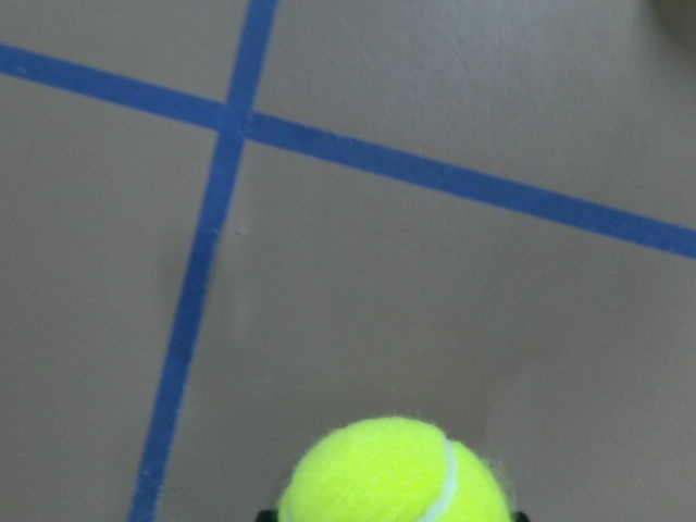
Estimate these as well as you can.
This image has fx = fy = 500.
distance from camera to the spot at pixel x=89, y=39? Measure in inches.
roughly 7.1 inches
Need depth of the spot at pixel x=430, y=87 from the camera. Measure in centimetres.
roughly 17.8 centimetres
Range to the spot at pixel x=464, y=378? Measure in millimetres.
roughly 186 millimetres
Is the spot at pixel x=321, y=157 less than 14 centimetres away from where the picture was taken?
no
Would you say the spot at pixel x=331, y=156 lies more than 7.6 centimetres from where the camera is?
yes
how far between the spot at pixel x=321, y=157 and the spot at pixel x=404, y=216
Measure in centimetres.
roughly 3.7 centimetres
